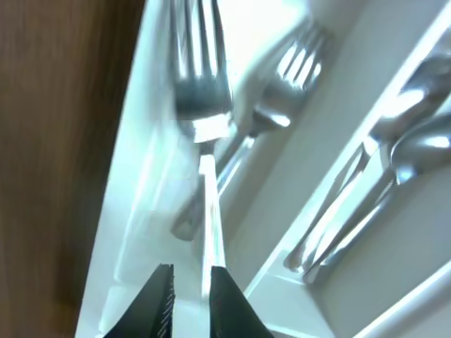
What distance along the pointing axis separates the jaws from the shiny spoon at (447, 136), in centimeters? 10.6cm
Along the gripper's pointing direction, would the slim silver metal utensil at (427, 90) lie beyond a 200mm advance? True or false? False
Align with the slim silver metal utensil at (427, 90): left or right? Right
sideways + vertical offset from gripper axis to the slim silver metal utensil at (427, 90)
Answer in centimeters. 12.9cm to the right and 4.1cm up
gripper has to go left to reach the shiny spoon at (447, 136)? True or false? False
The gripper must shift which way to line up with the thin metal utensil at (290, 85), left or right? Right
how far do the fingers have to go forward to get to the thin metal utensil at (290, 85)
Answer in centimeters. 11.6cm
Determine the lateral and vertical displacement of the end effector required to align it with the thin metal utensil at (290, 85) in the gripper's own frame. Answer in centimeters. 6.1cm to the right and 4.0cm up
